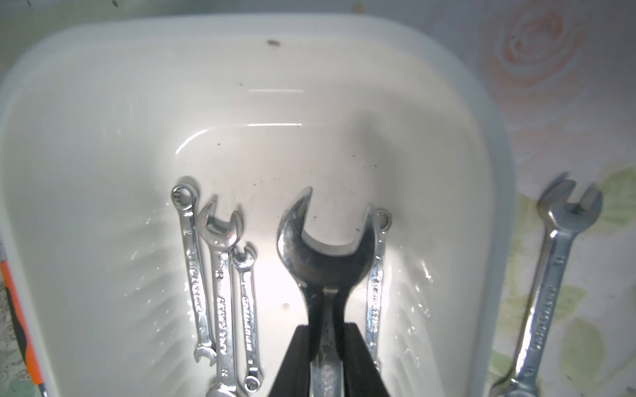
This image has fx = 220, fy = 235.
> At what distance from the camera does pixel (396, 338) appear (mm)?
148 millimeters
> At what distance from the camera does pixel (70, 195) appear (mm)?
88 millimeters
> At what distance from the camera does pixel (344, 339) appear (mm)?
83 millimeters
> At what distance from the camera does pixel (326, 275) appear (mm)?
85 millimeters
